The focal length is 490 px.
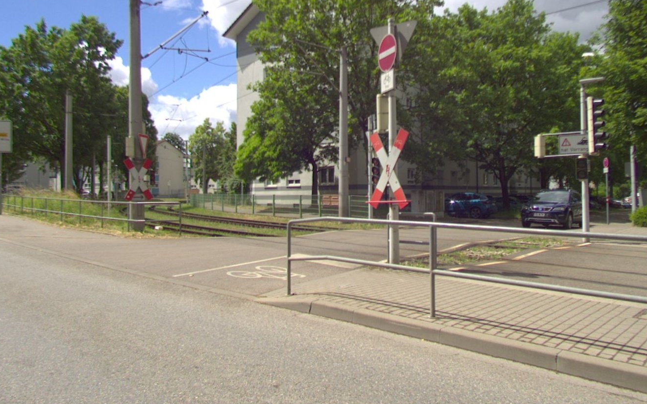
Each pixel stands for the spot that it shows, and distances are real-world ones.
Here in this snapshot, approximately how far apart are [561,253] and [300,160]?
18332 mm

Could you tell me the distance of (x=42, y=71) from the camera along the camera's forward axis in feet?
125

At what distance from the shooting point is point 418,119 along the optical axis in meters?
23.0

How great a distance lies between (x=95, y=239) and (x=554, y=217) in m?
16.0

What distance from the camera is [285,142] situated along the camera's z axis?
26264 mm

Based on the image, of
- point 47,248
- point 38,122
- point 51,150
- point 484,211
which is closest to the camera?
point 47,248

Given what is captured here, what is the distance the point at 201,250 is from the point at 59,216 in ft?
41.8

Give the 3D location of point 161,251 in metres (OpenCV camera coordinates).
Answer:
(-3.60, 1.07, 10.98)

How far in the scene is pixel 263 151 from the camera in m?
28.0

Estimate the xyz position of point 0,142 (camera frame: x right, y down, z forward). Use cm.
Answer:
(-1541, -279, 2337)

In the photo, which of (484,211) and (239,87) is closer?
(484,211)

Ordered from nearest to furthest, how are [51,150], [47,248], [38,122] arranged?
[47,248] → [38,122] → [51,150]

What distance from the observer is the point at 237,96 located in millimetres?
41357

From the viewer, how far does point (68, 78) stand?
126ft

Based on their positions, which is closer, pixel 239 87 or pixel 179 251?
pixel 179 251

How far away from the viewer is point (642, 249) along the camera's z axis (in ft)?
36.1

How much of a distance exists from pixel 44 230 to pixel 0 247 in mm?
4468

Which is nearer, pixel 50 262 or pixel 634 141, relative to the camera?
pixel 50 262

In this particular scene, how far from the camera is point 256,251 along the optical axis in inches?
419

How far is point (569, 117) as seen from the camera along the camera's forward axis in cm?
3505

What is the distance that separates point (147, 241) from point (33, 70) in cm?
2876

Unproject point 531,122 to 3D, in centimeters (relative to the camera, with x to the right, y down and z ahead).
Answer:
(1463, -542, 3414)

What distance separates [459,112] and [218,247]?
15537 millimetres
